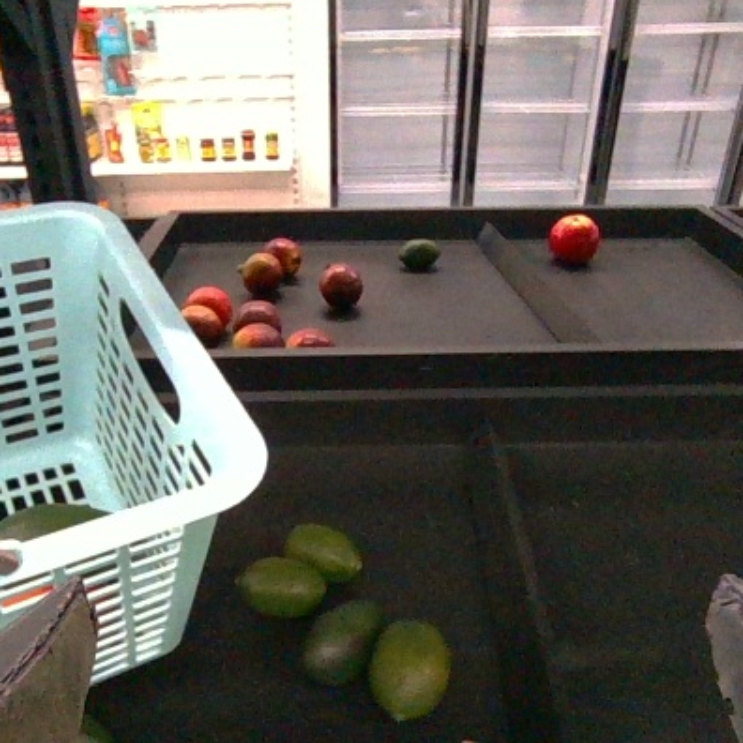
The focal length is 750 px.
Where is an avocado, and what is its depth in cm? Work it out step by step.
Location: (342, 636)
Endpoints: (325, 683), (355, 600)
Apparent span = √((355 − 325)² + (683 − 600)²) = 88 px
Real span ≈ 7.8 cm
Depth = focal length × real span ÷ apparent span = 750 × 7.8 ÷ 88 = 66.5 cm
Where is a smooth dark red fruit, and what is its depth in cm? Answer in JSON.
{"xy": [342, 288], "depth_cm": 128.5}
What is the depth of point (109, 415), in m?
0.53
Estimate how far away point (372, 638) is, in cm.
63.8
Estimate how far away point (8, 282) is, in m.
0.49
